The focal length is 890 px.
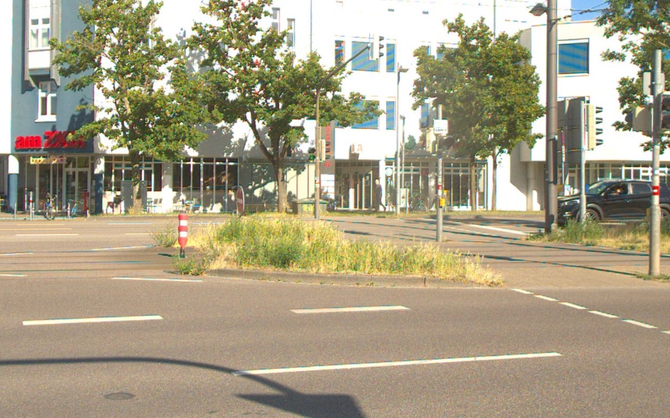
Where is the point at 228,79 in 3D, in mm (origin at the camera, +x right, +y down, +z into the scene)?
(-5086, -5912, 42584)

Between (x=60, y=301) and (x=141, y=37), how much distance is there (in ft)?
92.8

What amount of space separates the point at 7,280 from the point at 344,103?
33.8 m

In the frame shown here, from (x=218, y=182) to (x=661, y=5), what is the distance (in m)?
30.4

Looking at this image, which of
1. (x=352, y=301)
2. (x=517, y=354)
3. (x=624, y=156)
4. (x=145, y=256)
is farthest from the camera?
(x=624, y=156)

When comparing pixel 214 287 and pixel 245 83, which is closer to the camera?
pixel 214 287

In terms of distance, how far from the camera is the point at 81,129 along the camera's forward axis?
38.2m

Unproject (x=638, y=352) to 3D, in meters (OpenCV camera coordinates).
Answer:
(2.73, 1.23, 8.21)

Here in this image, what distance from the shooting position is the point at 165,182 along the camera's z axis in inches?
1914

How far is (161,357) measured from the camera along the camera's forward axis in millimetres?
7652

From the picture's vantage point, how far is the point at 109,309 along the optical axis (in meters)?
10.5

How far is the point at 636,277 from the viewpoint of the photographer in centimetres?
1440

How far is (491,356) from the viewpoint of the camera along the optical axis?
26.2 feet

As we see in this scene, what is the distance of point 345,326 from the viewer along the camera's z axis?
9350 mm

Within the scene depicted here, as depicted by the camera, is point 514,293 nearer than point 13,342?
No

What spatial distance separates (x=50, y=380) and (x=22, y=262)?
10.1 m

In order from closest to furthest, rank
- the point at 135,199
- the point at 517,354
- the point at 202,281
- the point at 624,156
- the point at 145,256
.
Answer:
the point at 517,354, the point at 202,281, the point at 145,256, the point at 135,199, the point at 624,156

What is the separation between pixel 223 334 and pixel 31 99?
40.9 metres

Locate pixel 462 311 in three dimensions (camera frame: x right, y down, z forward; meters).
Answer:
(1.48, 1.14, 10.54)

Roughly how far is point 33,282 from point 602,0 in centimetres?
1817

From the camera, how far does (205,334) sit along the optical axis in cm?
871

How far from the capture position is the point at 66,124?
4538 cm

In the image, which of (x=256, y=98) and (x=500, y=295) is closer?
(x=500, y=295)
